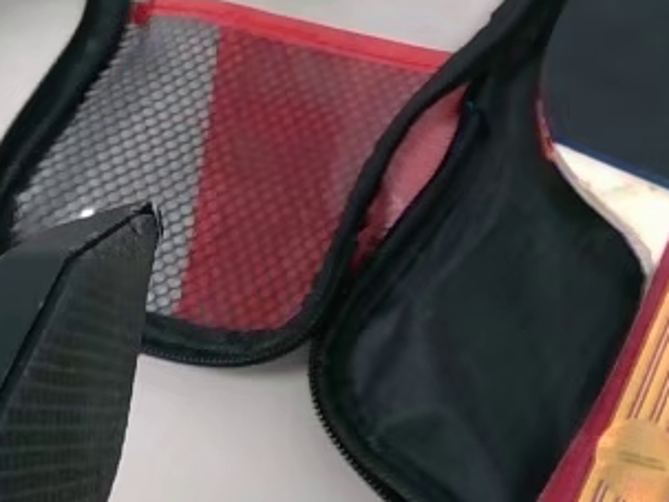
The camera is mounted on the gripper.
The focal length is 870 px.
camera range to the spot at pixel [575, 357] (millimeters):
234
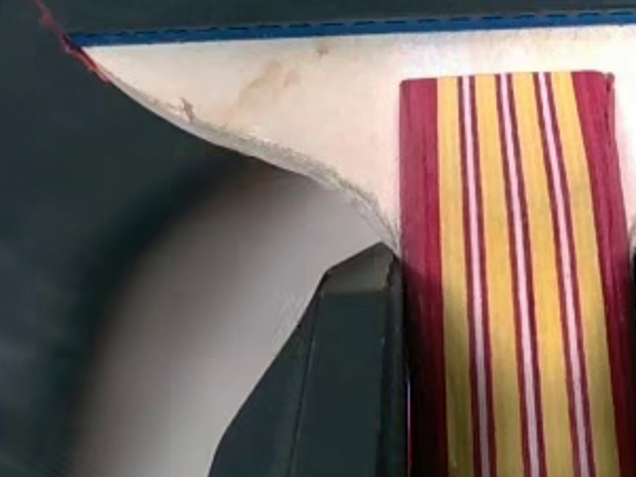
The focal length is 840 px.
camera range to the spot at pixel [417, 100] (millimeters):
95
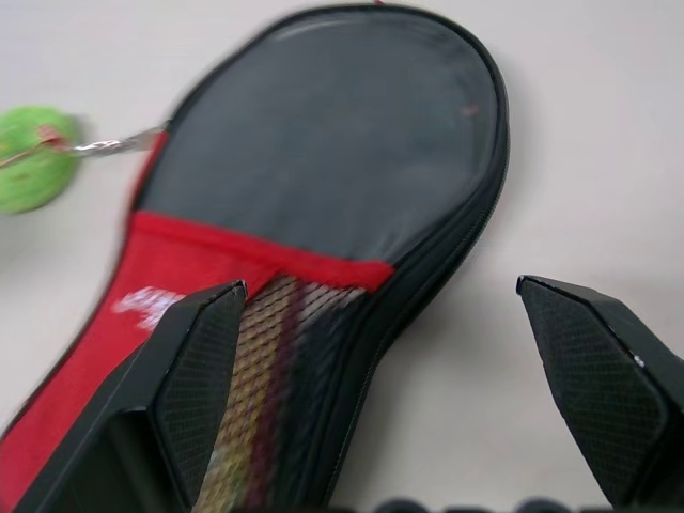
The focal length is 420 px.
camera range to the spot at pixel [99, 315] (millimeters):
180
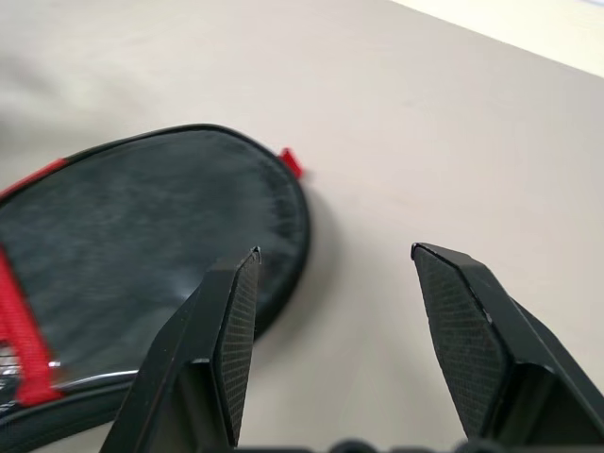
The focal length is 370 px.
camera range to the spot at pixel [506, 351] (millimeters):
61
